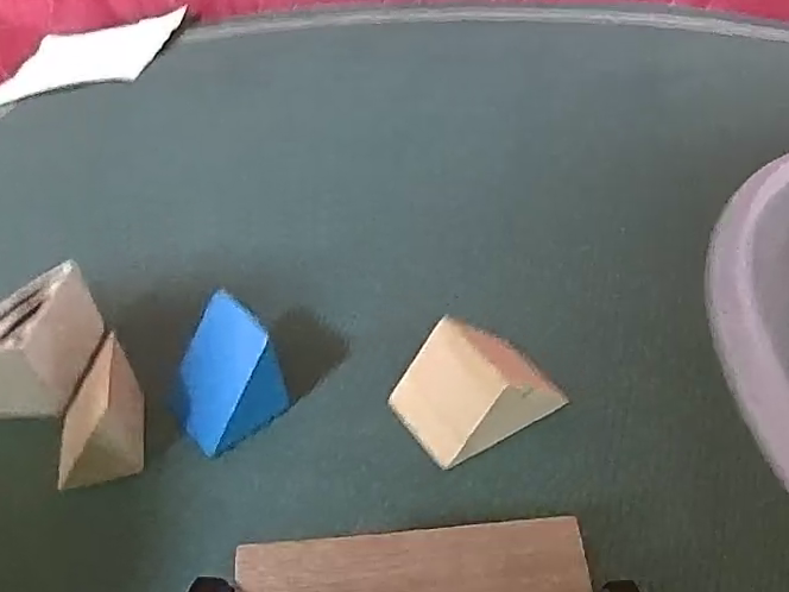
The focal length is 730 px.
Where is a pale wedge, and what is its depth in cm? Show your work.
Pixel: (469, 394)
Opposite edges: (420, 348), (508, 436)
Size in pixels = sqrt((508 - 420)^2 + (436 - 348)^2) = 124 px
Physical size: about 3.2 cm
Distance from the camera = focal length * physical size / size in pixels = 730 * 3.2 / 124 = 18.8 cm
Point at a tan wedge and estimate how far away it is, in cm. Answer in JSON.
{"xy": [107, 417], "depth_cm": 17.9}
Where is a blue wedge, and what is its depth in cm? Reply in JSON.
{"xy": [232, 376], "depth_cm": 18.8}
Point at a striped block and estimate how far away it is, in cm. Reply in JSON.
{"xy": [18, 346], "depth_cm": 18.9}
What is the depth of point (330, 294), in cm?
23.7
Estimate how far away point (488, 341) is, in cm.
19.2
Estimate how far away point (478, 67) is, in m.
0.36
